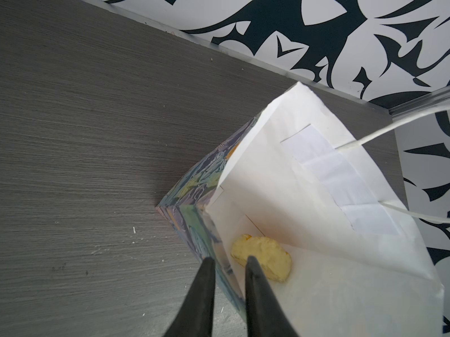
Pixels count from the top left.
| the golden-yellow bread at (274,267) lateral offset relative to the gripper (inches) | 2.7 to the right |
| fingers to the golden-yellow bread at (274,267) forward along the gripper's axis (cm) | 10.6 |
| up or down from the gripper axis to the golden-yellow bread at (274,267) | down |
